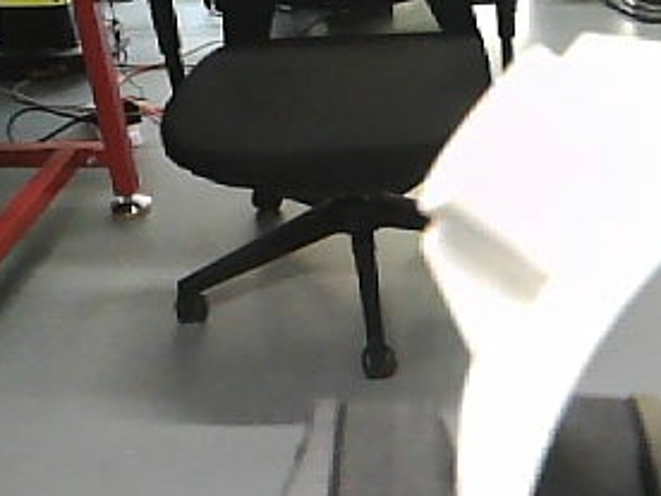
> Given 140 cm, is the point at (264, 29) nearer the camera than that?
no
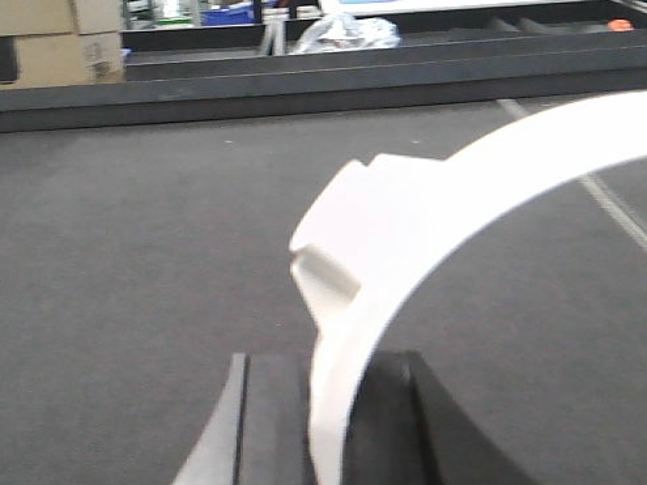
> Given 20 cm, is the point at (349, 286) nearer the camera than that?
yes
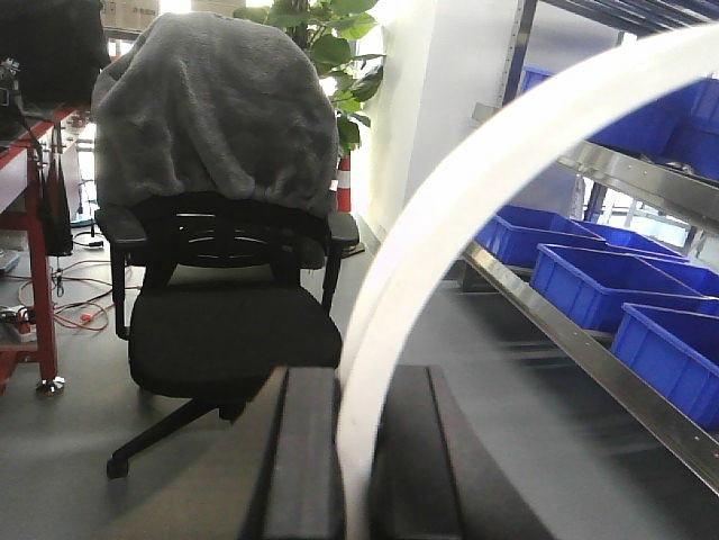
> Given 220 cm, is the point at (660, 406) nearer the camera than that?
yes
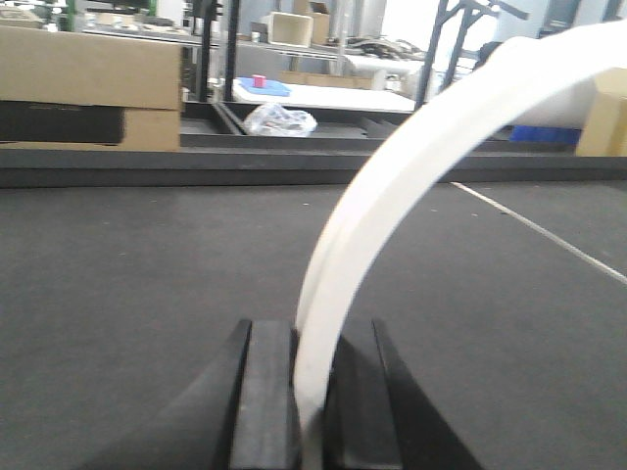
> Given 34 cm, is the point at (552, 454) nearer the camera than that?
no
